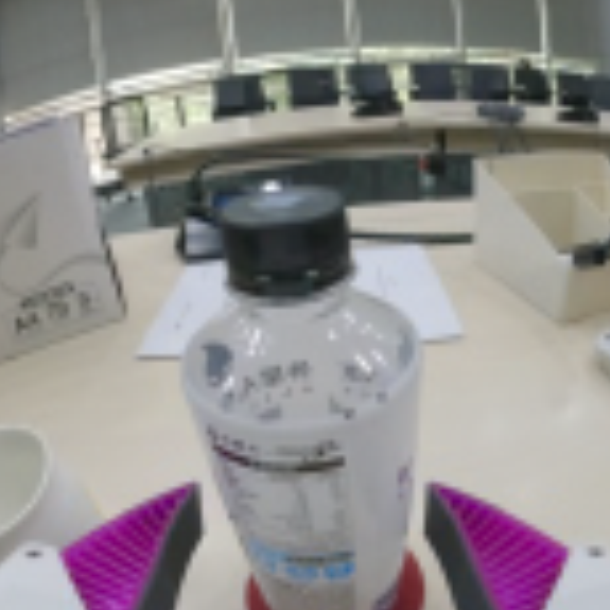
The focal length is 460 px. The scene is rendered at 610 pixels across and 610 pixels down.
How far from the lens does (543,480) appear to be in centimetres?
24.4

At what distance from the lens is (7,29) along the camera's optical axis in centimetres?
361.8

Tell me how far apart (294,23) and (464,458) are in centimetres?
516.1

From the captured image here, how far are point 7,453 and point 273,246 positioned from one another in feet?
0.709

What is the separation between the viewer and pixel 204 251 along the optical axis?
0.602 metres

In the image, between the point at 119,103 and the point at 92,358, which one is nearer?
the point at 92,358

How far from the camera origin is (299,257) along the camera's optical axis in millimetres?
100

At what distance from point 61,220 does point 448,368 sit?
1.255 feet

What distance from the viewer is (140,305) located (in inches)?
20.08

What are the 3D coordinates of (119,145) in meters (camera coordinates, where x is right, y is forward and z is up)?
(-1.956, 4.402, 1.678)

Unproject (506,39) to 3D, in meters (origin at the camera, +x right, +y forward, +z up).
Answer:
(2.465, 4.641, 3.307)

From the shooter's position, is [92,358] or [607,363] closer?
[607,363]

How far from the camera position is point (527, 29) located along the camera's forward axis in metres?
4.573

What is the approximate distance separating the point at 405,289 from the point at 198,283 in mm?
238

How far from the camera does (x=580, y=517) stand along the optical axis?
21.3cm

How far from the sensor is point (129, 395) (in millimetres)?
367

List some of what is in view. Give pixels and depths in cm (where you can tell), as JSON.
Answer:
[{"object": "pale table", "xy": [517, 405], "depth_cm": 30.6}, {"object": "clear plastic bottle", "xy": [305, 442]}, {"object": "black cap", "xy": [283, 241], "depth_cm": 9.8}]

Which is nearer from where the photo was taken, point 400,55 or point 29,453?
point 29,453
